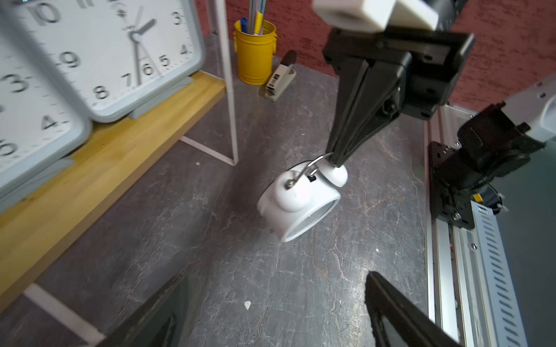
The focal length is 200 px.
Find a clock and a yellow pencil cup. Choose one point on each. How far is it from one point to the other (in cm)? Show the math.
Clock: pixel (122, 48), depth ~ 17.9 cm
Yellow pencil cup: pixel (255, 47), depth ~ 46.1 cm
Gap across the image ~ 19.4 cm
Depth gap = 46.1 - 17.9 = 28.2 cm
Total distance = sqrt(gap across the image**2 + depth gap**2) = sqrt(19.4**2 + 28.2**2) = 34.2 cm
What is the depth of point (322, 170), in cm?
18.3
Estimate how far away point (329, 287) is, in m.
0.282
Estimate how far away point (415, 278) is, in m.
0.302
